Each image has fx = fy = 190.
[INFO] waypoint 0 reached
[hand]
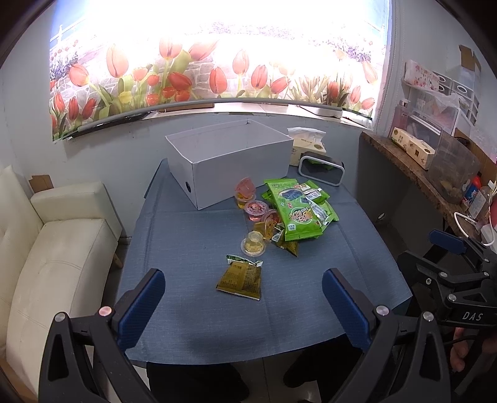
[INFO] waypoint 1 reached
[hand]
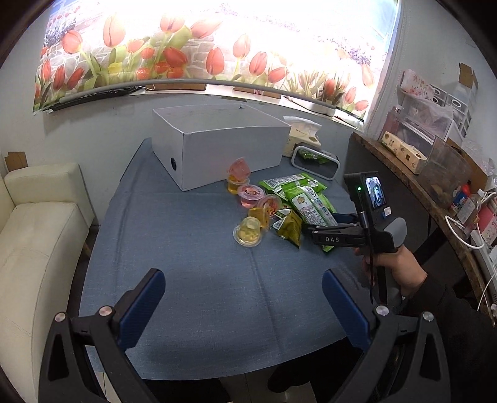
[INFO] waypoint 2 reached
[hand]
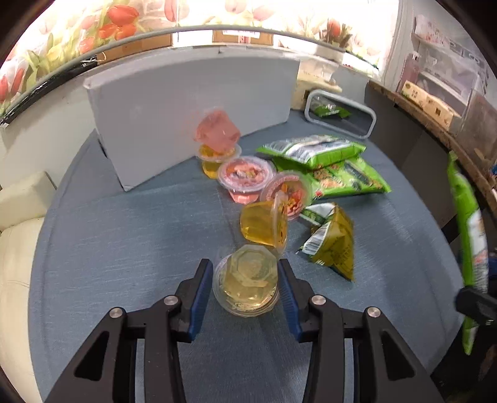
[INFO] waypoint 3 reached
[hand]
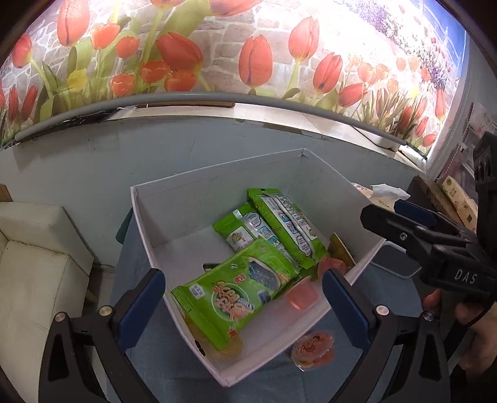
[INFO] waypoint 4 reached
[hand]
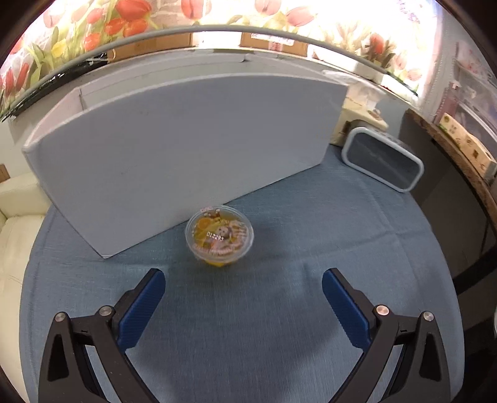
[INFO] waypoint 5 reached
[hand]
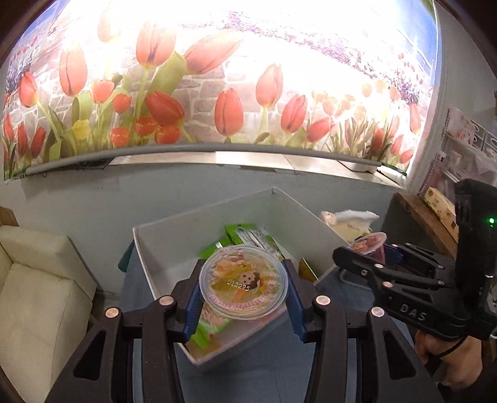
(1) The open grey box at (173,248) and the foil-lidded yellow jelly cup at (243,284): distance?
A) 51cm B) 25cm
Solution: B) 25cm
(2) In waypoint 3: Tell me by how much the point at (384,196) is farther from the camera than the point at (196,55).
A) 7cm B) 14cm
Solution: A) 7cm
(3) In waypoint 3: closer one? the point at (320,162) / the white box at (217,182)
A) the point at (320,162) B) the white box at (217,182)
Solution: B) the white box at (217,182)
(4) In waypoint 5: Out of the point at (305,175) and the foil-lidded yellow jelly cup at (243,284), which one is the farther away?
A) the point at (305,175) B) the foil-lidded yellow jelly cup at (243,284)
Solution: A) the point at (305,175)
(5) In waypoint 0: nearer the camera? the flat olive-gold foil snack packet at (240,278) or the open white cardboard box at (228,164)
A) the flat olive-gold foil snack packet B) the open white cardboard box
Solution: A) the flat olive-gold foil snack packet
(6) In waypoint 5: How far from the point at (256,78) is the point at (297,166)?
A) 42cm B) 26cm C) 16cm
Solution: B) 26cm
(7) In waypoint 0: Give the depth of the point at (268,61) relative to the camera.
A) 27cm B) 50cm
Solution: B) 50cm
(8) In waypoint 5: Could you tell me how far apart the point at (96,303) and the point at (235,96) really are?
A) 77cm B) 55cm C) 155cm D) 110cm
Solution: D) 110cm
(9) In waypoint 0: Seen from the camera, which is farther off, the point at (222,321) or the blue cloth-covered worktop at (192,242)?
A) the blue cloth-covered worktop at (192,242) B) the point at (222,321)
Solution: A) the blue cloth-covered worktop at (192,242)
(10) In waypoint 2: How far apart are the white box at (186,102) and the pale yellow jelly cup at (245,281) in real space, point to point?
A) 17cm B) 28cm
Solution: A) 17cm
